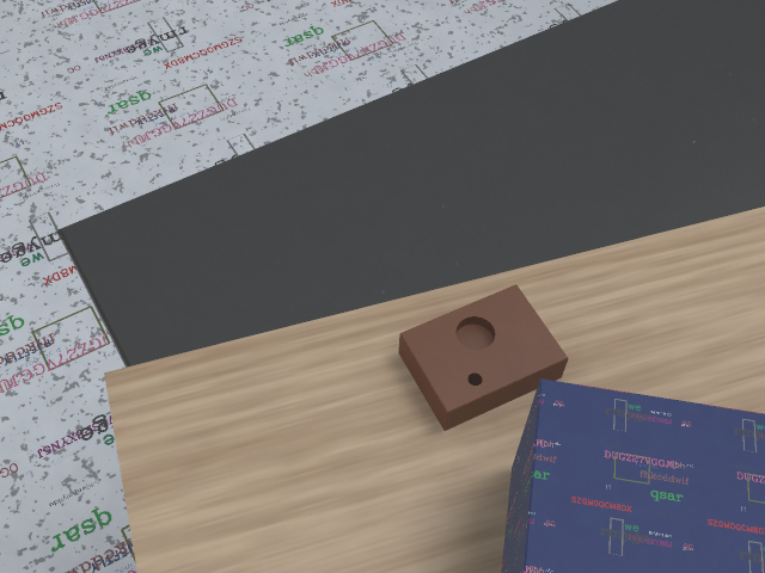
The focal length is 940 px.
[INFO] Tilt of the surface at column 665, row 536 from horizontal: 0 degrees
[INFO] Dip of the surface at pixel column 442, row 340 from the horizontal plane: 0 degrees
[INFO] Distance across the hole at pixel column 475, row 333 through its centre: 21 mm
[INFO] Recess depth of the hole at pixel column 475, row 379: 11 mm
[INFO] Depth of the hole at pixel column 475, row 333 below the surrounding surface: 8 mm
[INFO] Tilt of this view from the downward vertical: 34 degrees
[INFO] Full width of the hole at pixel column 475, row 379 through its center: 8 mm
